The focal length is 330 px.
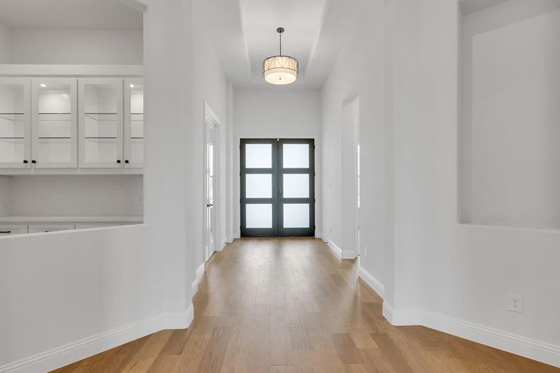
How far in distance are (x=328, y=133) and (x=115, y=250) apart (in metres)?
4.90

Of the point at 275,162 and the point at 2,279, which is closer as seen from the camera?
the point at 2,279

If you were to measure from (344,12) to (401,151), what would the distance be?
8.07 ft

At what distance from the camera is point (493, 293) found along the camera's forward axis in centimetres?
240

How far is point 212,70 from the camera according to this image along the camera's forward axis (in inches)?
201

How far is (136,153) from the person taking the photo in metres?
3.63

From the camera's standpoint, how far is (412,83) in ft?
9.07

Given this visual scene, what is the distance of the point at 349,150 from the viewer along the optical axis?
17.2 feet

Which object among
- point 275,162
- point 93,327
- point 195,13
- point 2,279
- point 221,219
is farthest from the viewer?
point 275,162

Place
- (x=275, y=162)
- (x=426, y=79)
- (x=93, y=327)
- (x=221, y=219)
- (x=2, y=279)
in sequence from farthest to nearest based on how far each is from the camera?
(x=275, y=162) → (x=221, y=219) → (x=426, y=79) → (x=93, y=327) → (x=2, y=279)

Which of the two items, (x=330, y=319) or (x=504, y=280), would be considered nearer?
(x=504, y=280)

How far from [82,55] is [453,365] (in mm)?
4734

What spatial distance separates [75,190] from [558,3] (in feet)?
15.8

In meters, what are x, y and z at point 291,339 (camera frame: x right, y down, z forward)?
(0.09, 1.16, 2.47)

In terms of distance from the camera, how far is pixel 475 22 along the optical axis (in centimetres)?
265

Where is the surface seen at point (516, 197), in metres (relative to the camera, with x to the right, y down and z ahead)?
(1.78, 0.08, 2.45)

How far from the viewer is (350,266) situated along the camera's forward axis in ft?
15.8

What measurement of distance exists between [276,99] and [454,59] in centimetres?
513

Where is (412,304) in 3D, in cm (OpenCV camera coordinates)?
(112, 100, 276)

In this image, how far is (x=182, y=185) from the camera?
2.66 meters

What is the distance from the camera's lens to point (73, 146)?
355cm

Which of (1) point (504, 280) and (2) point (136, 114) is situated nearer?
(1) point (504, 280)

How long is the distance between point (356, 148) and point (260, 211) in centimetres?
307
